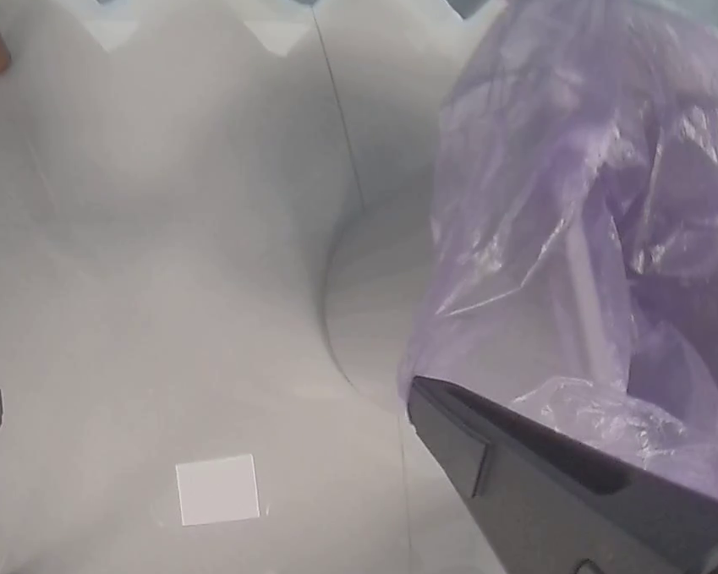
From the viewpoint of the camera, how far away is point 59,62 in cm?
26.9

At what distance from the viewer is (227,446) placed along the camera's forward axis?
0.995 feet

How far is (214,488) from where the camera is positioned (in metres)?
0.296

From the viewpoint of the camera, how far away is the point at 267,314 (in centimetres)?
32.9

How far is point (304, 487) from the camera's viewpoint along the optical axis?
0.326 m

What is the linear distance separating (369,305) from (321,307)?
0.130ft

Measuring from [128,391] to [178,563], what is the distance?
131 mm

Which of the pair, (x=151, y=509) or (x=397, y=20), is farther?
(x=397, y=20)

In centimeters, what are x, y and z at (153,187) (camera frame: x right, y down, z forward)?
(-15.1, -7.2, 29.8)

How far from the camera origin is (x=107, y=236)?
0.913 feet

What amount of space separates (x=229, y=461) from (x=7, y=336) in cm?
17.9

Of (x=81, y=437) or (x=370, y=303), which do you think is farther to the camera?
(x=370, y=303)

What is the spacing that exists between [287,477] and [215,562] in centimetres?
8.0

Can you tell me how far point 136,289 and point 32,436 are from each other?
5.02 inches

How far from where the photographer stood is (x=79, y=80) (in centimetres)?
27.6

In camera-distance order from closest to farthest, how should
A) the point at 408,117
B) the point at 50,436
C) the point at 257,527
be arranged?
1. the point at 50,436
2. the point at 257,527
3. the point at 408,117

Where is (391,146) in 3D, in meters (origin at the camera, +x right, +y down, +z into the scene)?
(0.035, -0.130, 0.415)

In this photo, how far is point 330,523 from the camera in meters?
0.332

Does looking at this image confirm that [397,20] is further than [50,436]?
Yes

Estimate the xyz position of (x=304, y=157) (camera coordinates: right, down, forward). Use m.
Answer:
(-0.043, -0.108, 0.362)

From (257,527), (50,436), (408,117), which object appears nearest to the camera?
(50,436)

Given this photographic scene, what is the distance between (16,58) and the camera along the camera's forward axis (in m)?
0.251

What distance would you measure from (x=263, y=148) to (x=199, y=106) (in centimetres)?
6.5
